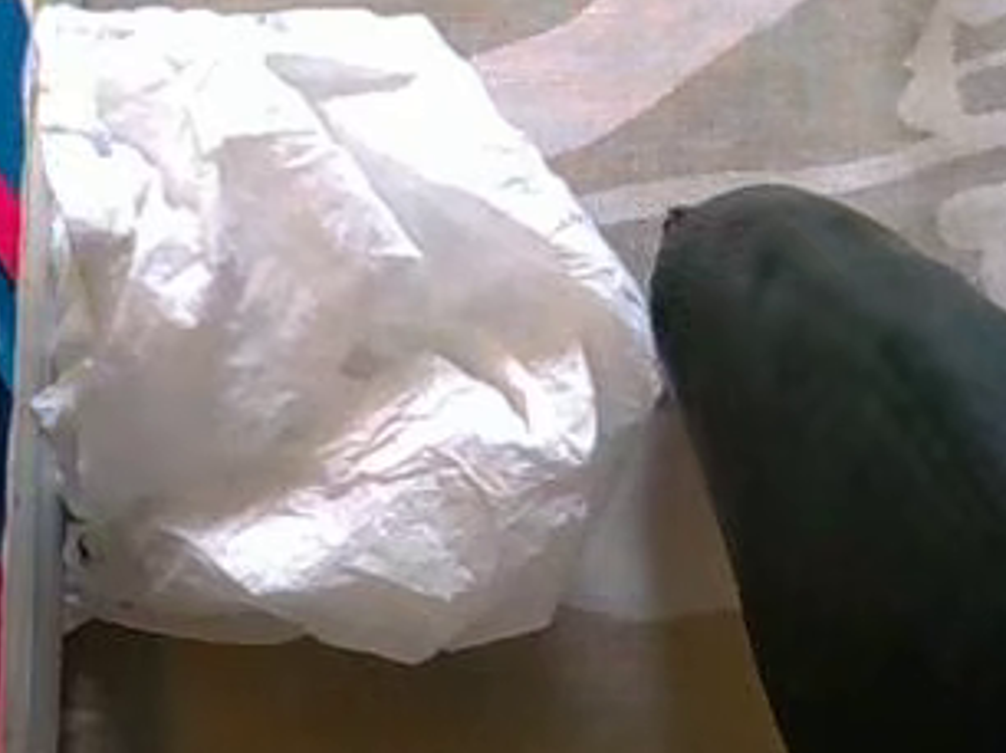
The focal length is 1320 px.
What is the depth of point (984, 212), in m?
0.10
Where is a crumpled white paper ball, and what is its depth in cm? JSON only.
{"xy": [327, 323], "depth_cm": 9.0}
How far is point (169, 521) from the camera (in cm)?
9.3
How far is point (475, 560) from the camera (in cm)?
9.1
